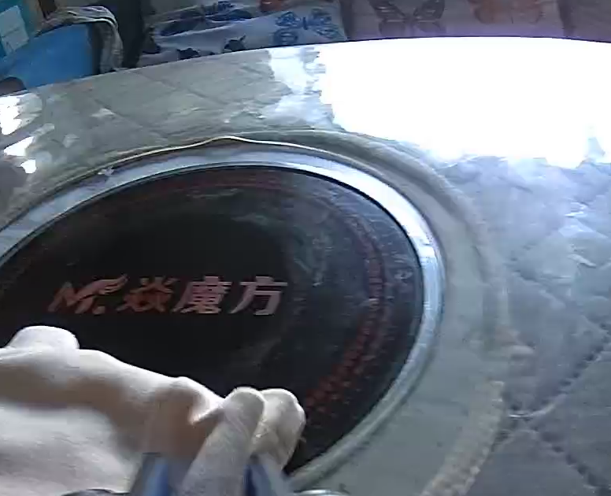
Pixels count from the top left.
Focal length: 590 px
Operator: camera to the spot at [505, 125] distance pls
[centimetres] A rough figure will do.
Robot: 35cm.
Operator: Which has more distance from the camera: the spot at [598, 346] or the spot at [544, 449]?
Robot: The spot at [598, 346].
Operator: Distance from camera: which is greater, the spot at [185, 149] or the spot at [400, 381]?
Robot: The spot at [185, 149].
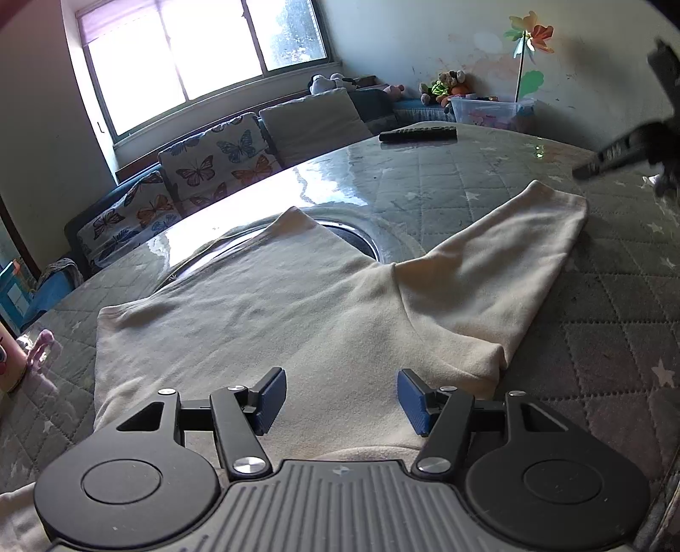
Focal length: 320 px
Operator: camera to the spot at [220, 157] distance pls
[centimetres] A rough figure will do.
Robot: 155cm.
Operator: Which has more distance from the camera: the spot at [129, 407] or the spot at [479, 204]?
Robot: The spot at [479, 204].
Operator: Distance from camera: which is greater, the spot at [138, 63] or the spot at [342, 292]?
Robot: The spot at [138, 63].
